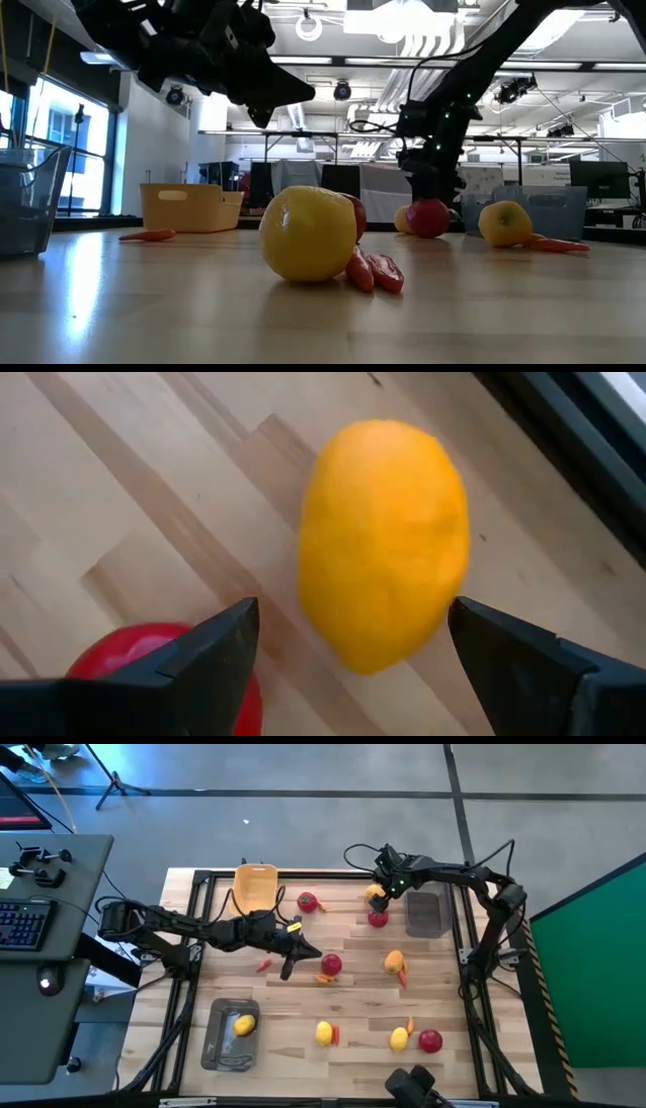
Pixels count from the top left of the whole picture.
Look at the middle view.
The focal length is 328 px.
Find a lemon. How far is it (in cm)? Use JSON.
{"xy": [382, 541], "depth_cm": 9.6}
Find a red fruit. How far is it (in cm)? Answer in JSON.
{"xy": [109, 649], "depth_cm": 10.3}
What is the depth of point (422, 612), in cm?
10.1
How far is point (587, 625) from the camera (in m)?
0.14
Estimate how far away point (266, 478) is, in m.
0.14
